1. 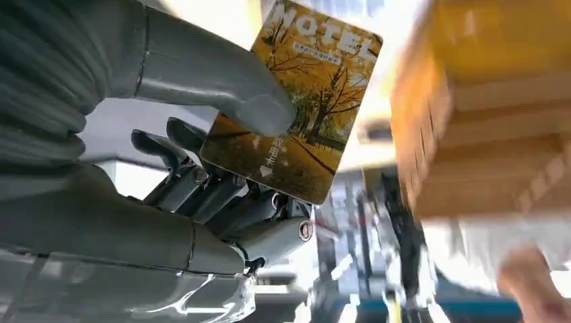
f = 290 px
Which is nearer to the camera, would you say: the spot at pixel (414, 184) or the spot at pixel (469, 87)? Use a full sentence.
Between the spot at pixel (414, 184) and the spot at pixel (469, 87), the lens is nearest to the spot at pixel (469, 87).
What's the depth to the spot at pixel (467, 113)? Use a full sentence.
The spot at pixel (467, 113) lies at roughly 7.8 inches from the camera.
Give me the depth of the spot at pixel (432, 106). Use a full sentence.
The estimated depth of the spot at pixel (432, 106) from the camera is 8.7 inches.
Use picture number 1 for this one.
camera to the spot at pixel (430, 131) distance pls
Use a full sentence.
The depth of the spot at pixel (430, 131) is 9.0 inches.
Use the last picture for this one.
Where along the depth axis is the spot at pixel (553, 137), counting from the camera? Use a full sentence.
The camera sees the spot at pixel (553, 137) at a depth of 9.4 inches.
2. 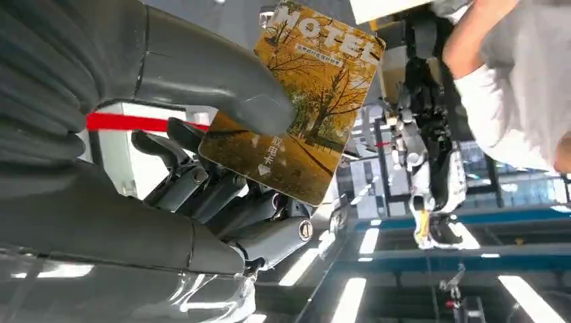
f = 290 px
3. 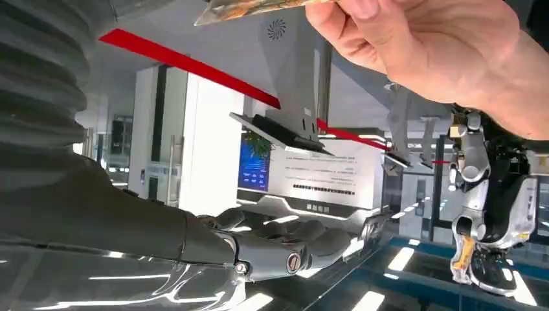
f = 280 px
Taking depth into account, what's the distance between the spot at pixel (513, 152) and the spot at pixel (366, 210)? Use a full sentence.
The straight-line distance between the spot at pixel (513, 152) and the spot at pixel (366, 210) is 179.5 inches.
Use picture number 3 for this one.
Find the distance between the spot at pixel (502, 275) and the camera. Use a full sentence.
In camera coordinates, the spot at pixel (502, 275) has a depth of 61.8 inches.
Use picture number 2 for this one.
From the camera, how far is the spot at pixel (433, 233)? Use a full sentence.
The camera sees the spot at pixel (433, 233) at a depth of 79.9 inches.
